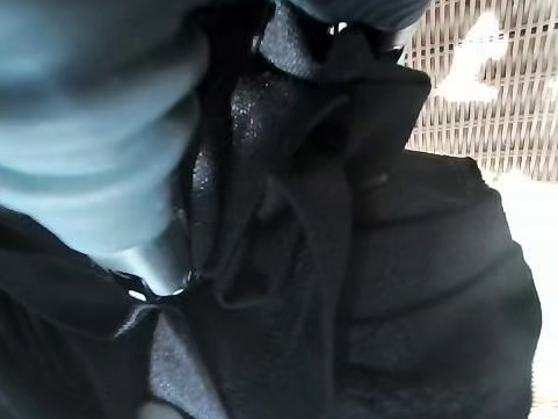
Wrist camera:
[request] From where this photo was taken, how far away is the spot at pixel (x=470, y=30)?
[reply] Somewhere near 33.1 centimetres.
[request] Compute the depth of the spot at pixel (x=138, y=303) in camera coordinates.
[reply] Its depth is about 10.2 centimetres.
[request] What's the z-distance of the spot at pixel (x=202, y=233) from the camera?
[reply] It's 8.1 centimetres away.
[request] Let me know the depth of the spot at pixel (x=55, y=55).
[reply] Somewhere near 4.7 centimetres.
[request] Camera-wise, the spot at pixel (x=120, y=322) or the spot at pixel (x=5, y=53), which is closer?
[reply] the spot at pixel (x=5, y=53)
